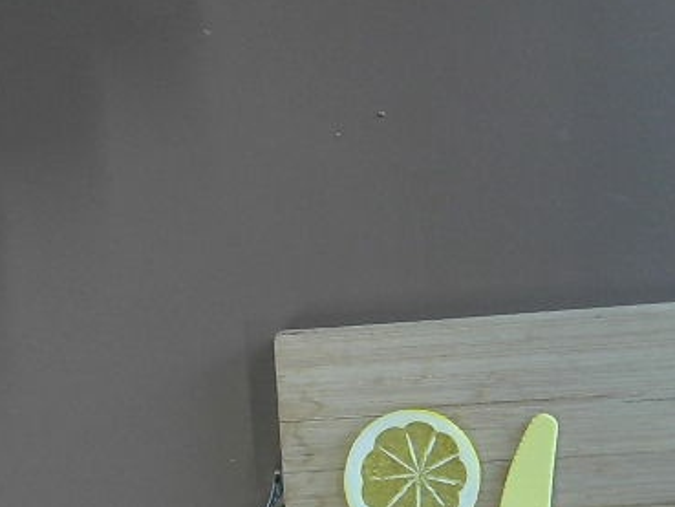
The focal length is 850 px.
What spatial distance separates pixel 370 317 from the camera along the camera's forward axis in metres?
0.390

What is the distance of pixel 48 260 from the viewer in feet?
1.272

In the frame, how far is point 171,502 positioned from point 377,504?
0.094 meters

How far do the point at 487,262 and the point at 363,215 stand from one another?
60mm

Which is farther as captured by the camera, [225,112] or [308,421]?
[225,112]

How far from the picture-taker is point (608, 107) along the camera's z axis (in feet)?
1.341

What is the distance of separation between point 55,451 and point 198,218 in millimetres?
126

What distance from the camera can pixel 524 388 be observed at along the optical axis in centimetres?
37.3

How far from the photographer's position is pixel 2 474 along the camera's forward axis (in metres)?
0.372

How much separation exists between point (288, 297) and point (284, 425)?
0.060 meters

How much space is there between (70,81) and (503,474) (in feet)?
0.875

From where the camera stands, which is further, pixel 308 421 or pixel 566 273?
pixel 566 273

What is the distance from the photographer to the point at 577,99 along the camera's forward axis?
1.341ft

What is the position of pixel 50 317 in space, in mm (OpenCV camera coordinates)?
(-133, 29, 384)

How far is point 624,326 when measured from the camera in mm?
380

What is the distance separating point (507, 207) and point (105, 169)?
18.6 cm

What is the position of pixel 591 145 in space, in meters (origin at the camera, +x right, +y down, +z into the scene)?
(0.115, -0.048, 0.406)

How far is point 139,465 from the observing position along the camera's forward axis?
0.375m

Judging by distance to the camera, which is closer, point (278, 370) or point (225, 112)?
point (278, 370)

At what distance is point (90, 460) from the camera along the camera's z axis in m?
0.375

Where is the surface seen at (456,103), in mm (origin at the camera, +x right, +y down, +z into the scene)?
(54, -68, 407)
